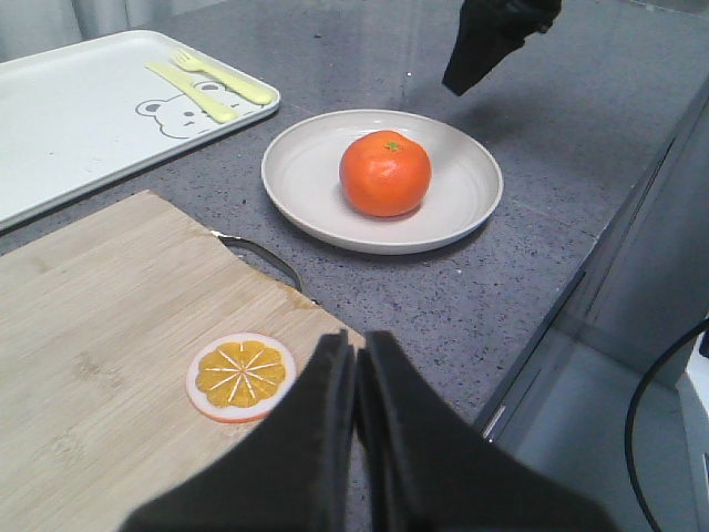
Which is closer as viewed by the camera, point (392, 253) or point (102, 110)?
point (392, 253)

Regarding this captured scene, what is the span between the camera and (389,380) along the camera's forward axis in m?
0.097

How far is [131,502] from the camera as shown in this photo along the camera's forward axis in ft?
0.823

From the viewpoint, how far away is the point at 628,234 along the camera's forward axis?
1158mm

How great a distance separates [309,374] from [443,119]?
514 mm

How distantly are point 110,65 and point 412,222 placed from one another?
0.417 meters

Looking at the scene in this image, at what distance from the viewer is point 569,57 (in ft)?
2.386

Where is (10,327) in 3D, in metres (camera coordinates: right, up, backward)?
(-0.202, -0.050, -0.321)

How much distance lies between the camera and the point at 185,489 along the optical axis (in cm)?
6.4

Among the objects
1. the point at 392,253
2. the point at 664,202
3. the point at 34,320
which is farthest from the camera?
the point at 664,202

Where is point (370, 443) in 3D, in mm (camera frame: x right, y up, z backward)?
(3, -37, -100)

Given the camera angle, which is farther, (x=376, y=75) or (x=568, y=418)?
(x=568, y=418)

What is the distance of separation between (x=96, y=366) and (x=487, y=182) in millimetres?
321

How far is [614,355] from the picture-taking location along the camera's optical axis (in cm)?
136.1

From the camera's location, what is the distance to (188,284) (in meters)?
0.354

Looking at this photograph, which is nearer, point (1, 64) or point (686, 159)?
point (1, 64)

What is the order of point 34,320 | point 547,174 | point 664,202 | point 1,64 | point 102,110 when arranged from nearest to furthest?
1. point 34,320
2. point 547,174
3. point 102,110
4. point 1,64
5. point 664,202

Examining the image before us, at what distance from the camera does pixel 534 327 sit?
1.184ft

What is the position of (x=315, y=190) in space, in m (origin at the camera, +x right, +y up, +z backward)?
(-0.034, 0.044, -0.463)

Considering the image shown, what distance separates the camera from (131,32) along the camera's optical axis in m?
0.674

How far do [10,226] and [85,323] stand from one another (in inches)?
5.51

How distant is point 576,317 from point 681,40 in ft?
2.459

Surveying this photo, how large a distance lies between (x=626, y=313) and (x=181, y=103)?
3.677ft
